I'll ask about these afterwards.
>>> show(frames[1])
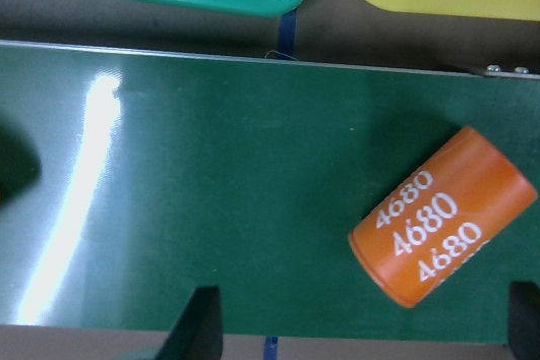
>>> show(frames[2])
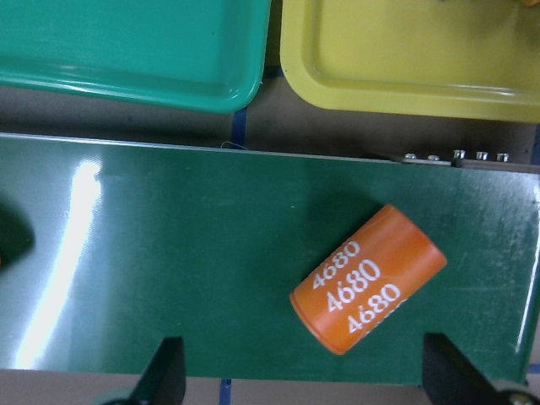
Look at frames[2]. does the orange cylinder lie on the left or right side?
right
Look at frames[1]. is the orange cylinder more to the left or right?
right
